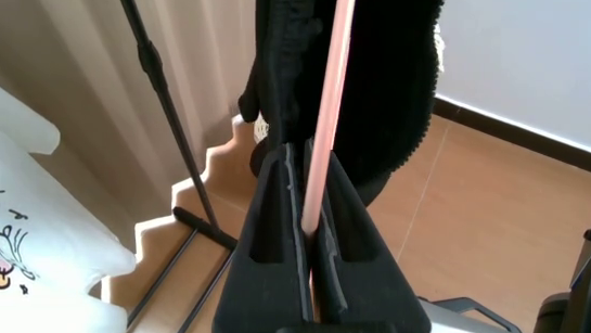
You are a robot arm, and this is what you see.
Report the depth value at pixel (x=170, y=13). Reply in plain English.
The camera is separated from pixel (x=170, y=13) by 87.2 centimeters.
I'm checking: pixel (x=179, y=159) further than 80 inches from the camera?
no
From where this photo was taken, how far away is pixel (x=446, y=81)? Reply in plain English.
Along the camera's viewing axis, pixel (x=446, y=81) is 153.7 centimeters out.
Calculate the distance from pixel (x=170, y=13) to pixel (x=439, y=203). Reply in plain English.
Straight-line distance, pixel (x=170, y=13) to pixel (x=439, y=203): 119.1 centimeters.
